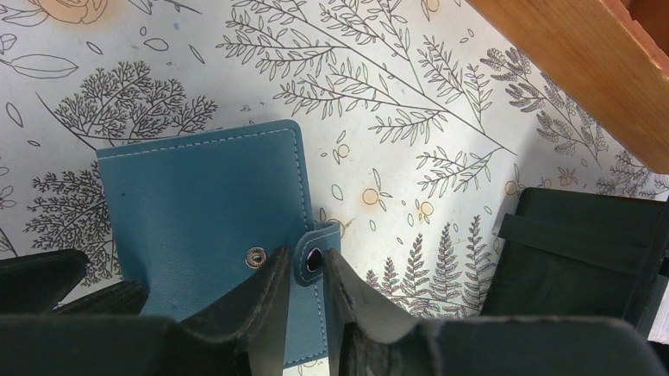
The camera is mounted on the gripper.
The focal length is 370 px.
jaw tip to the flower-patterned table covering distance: 4 in
